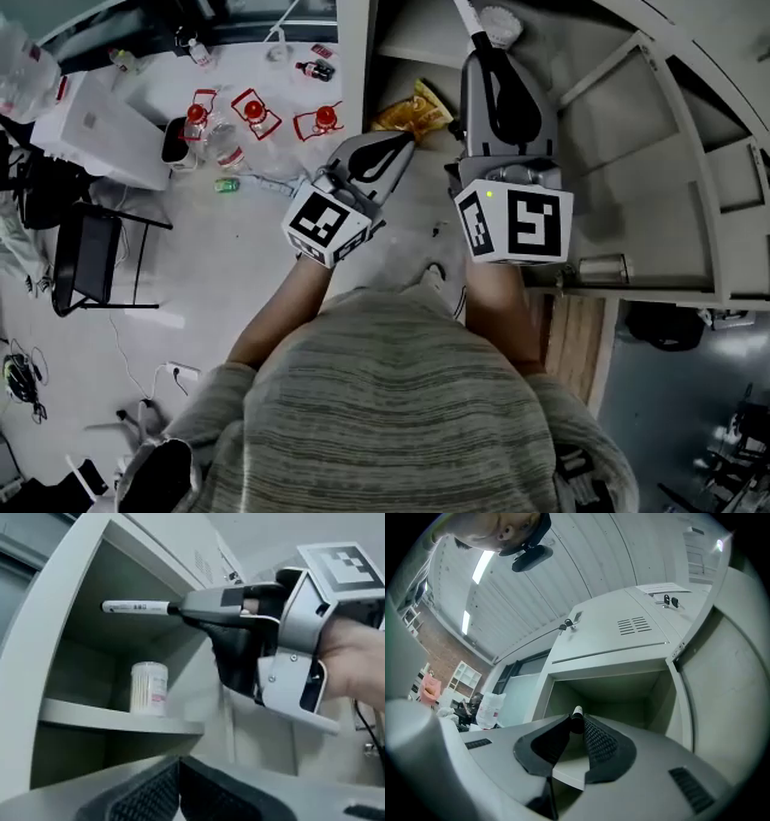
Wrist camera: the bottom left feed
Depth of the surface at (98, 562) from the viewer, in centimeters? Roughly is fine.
Roughly 26 cm
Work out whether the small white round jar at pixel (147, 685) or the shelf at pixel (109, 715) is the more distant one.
The small white round jar
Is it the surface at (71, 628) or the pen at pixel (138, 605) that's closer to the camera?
The pen at pixel (138, 605)
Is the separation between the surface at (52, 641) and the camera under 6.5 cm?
No
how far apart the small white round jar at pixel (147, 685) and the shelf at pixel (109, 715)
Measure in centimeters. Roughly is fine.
Roughly 8 cm
